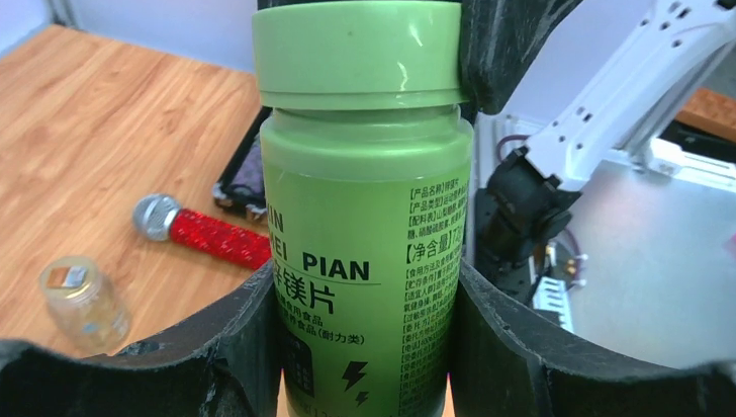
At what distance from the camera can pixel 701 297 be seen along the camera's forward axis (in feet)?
1.866

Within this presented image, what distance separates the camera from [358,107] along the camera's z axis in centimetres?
7.8

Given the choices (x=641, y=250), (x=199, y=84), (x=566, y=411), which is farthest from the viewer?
(x=199, y=84)

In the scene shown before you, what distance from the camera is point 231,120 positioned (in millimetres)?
641

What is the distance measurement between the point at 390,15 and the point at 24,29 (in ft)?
2.867

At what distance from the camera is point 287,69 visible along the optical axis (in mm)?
81

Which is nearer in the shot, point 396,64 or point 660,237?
point 396,64

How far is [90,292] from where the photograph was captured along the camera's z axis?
34.7cm

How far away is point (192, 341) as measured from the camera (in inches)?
3.02

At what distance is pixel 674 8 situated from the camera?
1.181 feet

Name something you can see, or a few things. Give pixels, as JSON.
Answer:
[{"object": "small glass jar", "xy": [85, 301]}]

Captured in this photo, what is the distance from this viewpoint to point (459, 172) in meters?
0.092

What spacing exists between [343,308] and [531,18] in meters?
0.069

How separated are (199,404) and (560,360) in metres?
0.054

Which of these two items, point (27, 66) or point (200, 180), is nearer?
point (200, 180)

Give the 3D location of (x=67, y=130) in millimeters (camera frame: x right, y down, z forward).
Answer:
(-396, -103, 575)

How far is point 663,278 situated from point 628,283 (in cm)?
6.0

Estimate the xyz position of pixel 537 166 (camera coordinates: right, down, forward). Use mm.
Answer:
(171, -42, 440)
